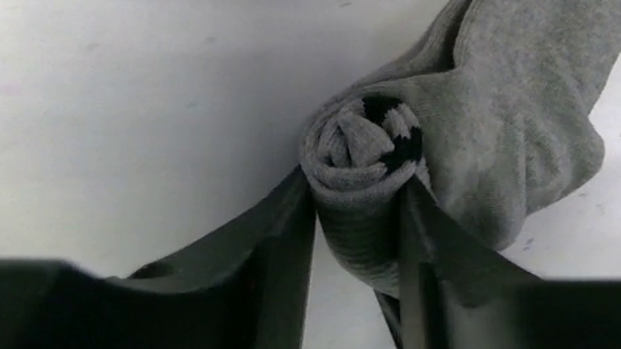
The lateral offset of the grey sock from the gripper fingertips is 0.044 m right.
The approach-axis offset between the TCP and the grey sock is 0.031 m.
